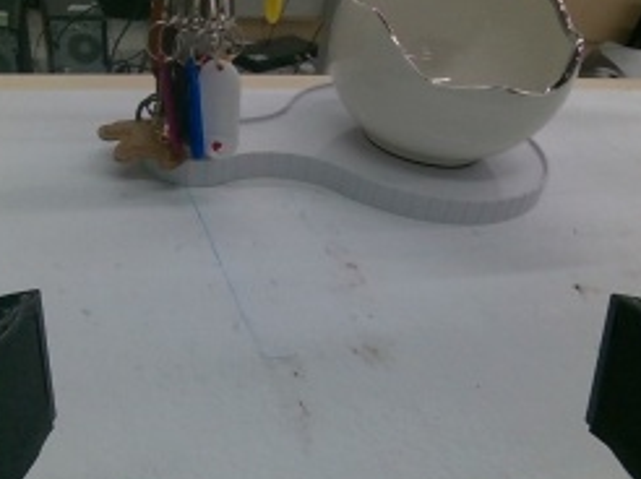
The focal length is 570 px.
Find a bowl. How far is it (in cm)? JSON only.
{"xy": [452, 68], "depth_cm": 36.8}
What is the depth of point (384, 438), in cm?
19.5
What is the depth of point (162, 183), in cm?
30.3
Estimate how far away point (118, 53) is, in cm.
200.2
